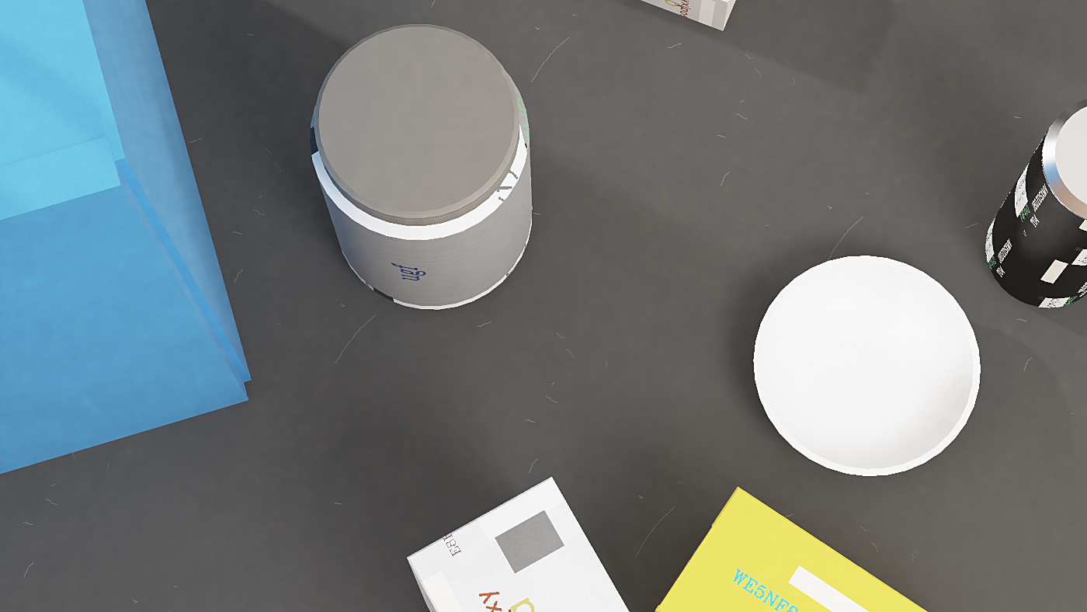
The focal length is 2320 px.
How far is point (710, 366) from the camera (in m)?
1.018
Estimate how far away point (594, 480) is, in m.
1.006
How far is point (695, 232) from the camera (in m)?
1.034
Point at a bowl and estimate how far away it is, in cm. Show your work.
Location: (866, 366)
Edge pixels: (765, 315), (968, 416)
Apparent size = sqrt((968 - 765)**2 + (416 - 315)**2) = 227 px
Physical size ~ 9.7 cm
Distance = focal length * physical size / apparent size = 2320 * 9.7 / 227 = 99.1 cm
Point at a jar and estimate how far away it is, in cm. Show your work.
Location: (425, 165)
Edge pixels: (325, 198), (528, 133)
Apparent size = sqrt((528 - 325)**2 + (198 - 133)**2) = 213 px
Physical size ~ 8.5 cm
Distance = focal length * physical size / apparent size = 2320 * 8.5 / 213 = 92.6 cm
